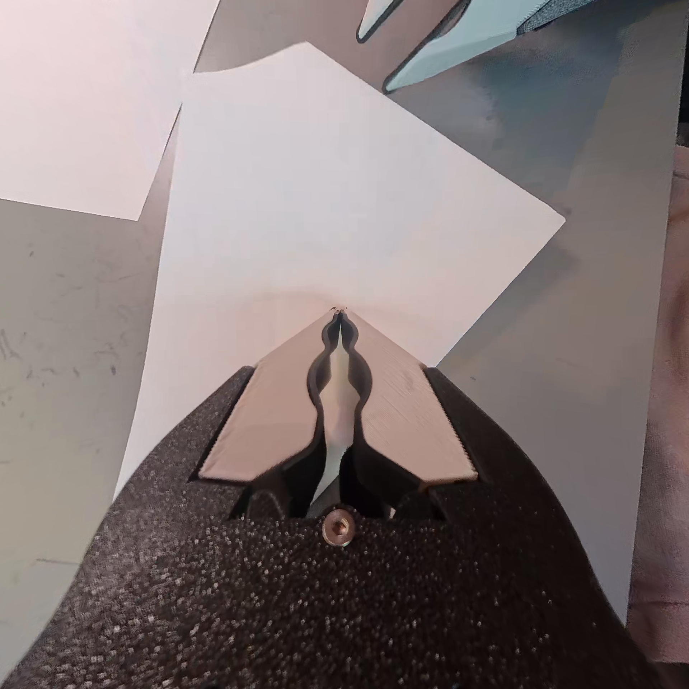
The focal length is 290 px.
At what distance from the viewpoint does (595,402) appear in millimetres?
137

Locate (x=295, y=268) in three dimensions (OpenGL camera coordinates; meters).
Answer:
(-0.027, 0.043, -0.162)

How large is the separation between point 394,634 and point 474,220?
17.4 cm

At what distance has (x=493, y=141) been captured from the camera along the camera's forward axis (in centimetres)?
16.9

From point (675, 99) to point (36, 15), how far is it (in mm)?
434

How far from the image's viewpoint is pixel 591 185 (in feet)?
0.52

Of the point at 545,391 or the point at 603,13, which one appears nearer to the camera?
the point at 545,391

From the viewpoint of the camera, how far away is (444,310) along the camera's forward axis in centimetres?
15.1

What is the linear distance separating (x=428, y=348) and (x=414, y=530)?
0.347 feet

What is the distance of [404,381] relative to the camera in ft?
0.30

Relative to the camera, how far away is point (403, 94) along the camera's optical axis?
0.18 metres

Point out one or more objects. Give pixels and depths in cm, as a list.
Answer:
- white sheet (335, 193): 17.0 cm
- grey table (67, 317): 16.5 cm

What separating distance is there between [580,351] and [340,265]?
12.9cm

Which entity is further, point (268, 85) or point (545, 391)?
point (268, 85)

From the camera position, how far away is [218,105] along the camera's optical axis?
0.19 m

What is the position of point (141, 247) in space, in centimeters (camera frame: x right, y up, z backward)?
(-12.0, 5.7, -17.1)

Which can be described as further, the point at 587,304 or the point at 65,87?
the point at 65,87

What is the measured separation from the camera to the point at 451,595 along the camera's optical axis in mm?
44
